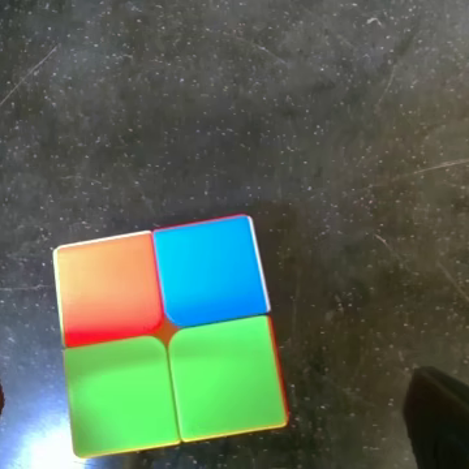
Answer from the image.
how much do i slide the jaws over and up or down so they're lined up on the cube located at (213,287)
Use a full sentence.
To line the gripper up with the cube located at (213,287), it should move 0.002 meters to the right and 0.016 meters up.
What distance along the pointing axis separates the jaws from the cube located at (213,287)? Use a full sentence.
Along where the gripper points, the separation between its tips and the cube located at (213,287) is 0.011 meters.
